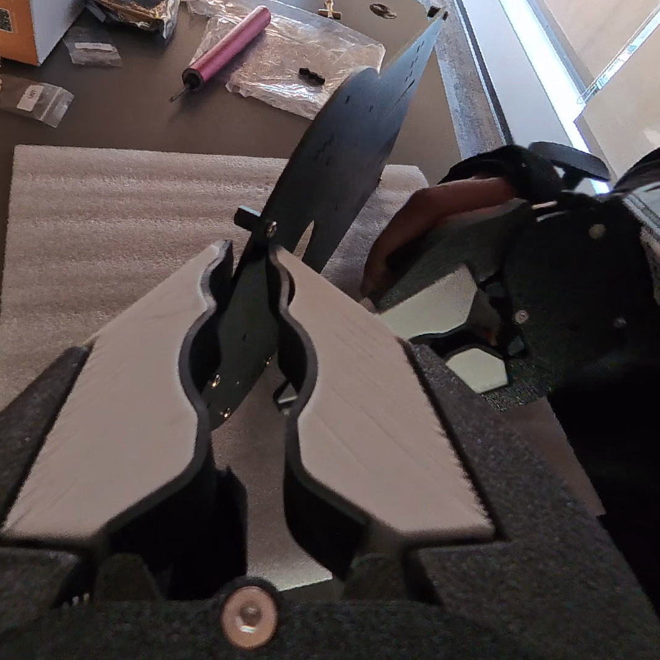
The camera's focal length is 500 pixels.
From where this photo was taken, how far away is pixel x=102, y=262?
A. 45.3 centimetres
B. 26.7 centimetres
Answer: B.
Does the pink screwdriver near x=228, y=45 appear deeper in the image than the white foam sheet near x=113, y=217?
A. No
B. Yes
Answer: B.
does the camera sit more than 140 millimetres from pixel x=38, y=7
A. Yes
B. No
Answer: A.
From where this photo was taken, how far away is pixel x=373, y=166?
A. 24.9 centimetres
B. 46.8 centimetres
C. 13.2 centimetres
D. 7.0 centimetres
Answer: A.
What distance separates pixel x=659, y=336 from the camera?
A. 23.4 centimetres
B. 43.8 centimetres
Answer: A.
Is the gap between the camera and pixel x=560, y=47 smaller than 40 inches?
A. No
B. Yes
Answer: A.
